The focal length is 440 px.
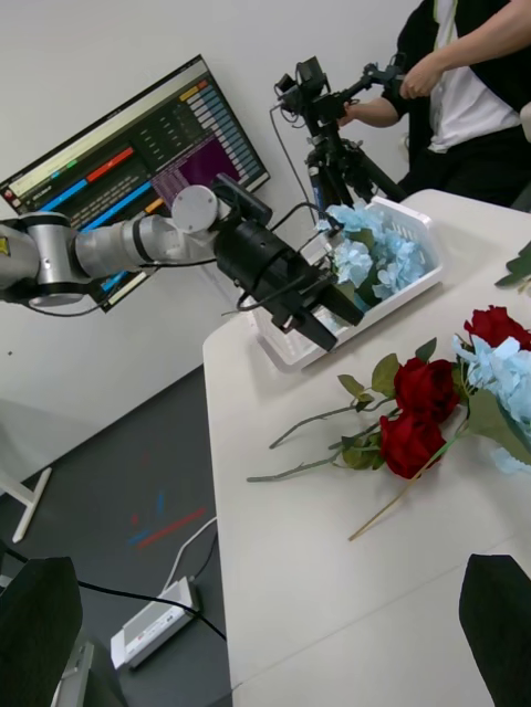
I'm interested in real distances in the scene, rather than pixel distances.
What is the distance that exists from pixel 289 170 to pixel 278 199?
0.534 feet

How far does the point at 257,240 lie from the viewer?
0.570m

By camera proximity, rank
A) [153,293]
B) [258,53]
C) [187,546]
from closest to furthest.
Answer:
[187,546], [258,53], [153,293]

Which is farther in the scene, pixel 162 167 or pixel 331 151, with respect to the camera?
pixel 162 167

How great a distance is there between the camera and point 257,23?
203.6 cm

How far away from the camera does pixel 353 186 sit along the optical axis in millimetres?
1150

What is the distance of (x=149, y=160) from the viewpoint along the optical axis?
1952 millimetres

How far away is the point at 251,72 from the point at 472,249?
1844mm

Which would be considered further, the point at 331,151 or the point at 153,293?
the point at 153,293

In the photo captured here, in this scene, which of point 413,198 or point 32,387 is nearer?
point 413,198

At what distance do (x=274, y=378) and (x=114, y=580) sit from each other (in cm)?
147.9

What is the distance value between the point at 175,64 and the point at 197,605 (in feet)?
7.625

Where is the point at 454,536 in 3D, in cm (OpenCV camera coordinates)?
(20.2, 18.9, 44.8)

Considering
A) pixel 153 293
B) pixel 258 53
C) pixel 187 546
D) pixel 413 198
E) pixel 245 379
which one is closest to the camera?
pixel 245 379

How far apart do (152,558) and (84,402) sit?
1.370 m

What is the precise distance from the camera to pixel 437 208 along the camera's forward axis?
1.001 m

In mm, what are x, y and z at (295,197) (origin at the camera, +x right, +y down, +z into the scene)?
(205, -901, 2472)

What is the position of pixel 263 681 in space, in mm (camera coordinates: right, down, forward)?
(4, 342, 451)

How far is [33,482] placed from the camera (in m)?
3.007

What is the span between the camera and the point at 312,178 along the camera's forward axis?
1224 mm

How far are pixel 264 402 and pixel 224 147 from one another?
5.619 feet

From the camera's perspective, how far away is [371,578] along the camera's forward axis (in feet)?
1.527

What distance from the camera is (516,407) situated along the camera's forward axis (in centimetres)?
39.5
